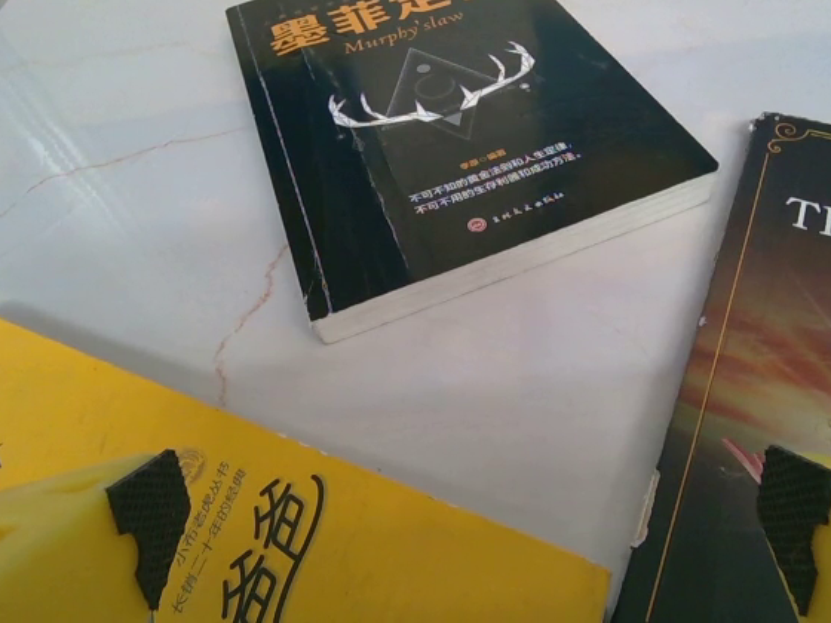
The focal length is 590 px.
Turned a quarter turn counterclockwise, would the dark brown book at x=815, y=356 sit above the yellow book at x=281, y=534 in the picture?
yes
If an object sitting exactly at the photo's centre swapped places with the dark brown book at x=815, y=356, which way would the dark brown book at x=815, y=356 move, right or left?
left
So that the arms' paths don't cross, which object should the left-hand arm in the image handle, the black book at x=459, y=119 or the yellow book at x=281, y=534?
the yellow book
